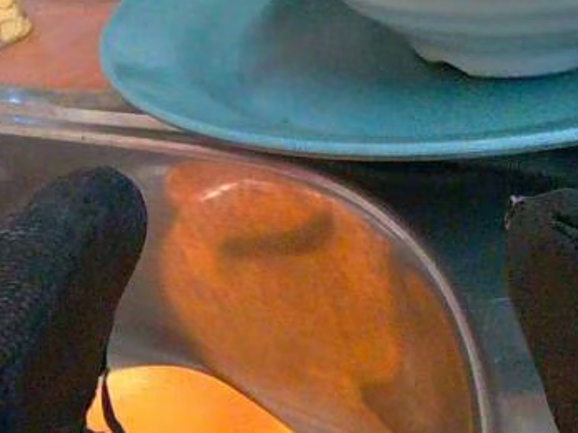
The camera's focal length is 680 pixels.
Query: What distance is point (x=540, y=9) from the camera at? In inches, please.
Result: about 6.0 inches
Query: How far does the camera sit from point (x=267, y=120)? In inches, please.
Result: about 7.4 inches
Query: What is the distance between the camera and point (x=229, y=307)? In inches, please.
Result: about 11.2 inches
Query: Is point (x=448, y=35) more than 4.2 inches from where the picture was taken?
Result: yes
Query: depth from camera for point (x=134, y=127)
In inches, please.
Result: about 10.3 inches
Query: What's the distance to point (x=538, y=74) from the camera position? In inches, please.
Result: about 7.3 inches
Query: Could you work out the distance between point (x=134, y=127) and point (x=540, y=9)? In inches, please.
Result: about 6.4 inches
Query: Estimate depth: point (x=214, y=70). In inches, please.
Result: about 8.6 inches
